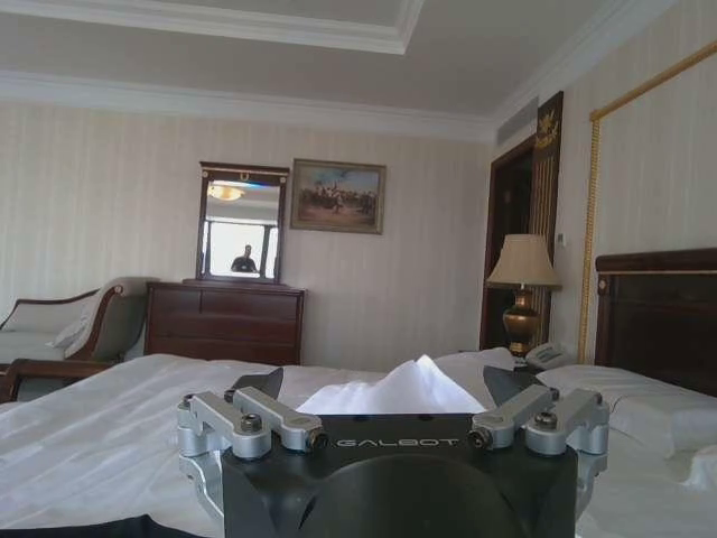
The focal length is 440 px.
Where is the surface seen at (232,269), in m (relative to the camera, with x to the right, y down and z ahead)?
(-1.080, -0.046, 3.722)

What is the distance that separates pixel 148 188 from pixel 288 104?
1.37m

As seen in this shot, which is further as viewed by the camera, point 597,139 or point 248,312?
point 248,312

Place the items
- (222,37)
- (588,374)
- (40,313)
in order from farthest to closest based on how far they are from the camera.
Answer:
1. (40,313)
2. (222,37)
3. (588,374)

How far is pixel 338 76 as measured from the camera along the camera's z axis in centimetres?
327.6

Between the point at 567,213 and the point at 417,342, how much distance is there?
68.60 inches

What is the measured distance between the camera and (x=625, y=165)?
83.82 inches

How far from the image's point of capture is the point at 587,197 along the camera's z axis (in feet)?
7.95

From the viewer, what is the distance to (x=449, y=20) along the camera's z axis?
8.243ft

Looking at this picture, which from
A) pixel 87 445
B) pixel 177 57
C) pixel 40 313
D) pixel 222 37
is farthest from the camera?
pixel 40 313

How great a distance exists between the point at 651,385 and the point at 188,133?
3.64 meters

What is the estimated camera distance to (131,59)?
10.437ft

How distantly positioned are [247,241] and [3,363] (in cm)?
184.1

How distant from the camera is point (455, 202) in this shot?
12.845ft

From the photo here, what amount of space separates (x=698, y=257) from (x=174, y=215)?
3.52m

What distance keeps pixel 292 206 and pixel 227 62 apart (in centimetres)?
119.5

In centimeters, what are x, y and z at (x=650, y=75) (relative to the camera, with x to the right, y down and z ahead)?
(132.4, -91.2, 200.4)

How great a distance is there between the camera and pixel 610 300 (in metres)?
2.09

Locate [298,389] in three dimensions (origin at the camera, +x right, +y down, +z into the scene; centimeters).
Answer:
(-20.5, 37.8, 146.0)

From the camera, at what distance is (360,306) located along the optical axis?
3838mm

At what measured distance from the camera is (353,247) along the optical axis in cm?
383.5

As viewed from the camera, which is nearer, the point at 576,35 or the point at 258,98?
the point at 576,35
